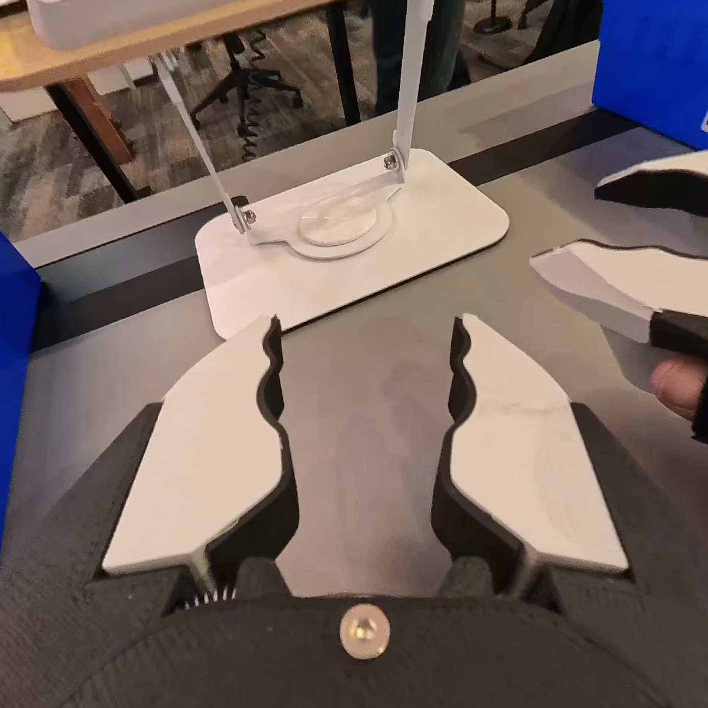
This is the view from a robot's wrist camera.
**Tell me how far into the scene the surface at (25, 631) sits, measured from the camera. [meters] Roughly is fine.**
0.05 m

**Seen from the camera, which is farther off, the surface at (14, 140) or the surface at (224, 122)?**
the surface at (14, 140)

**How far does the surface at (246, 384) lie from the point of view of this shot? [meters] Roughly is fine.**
0.10 m

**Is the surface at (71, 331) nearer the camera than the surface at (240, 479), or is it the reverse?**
the surface at (240, 479)

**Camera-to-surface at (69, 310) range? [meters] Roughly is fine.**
0.33 m

